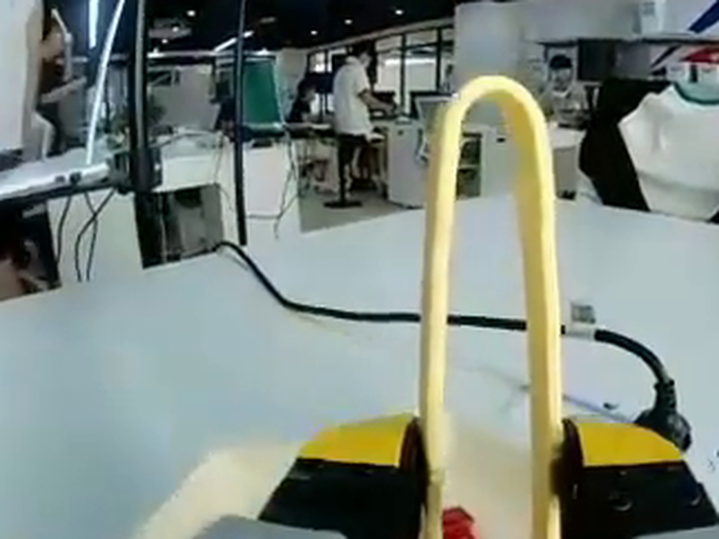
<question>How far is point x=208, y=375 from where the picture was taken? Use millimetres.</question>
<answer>325 millimetres from the camera.</answer>
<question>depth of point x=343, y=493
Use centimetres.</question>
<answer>I'd say 7.8 centimetres.</answer>
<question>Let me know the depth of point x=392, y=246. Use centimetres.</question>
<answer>It's about 59.9 centimetres away.</answer>
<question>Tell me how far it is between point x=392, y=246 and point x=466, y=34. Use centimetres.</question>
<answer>About 523.1 centimetres.</answer>
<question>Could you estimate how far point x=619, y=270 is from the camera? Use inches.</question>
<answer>17.9 inches from the camera.</answer>
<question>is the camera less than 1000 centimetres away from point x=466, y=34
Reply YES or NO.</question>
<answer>YES.</answer>
